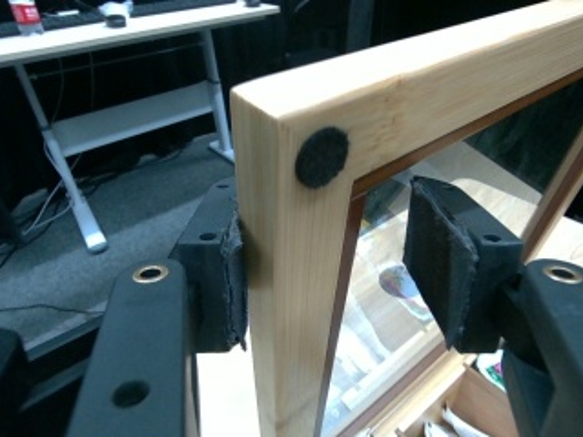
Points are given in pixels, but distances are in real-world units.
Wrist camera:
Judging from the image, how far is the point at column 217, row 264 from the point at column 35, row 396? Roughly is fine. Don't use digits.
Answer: four centimetres
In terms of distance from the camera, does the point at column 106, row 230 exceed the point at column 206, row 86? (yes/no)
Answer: no
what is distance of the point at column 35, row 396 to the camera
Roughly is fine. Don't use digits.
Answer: six centimetres
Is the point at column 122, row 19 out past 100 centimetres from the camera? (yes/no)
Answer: yes
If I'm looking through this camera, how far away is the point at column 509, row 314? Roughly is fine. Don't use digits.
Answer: seven centimetres
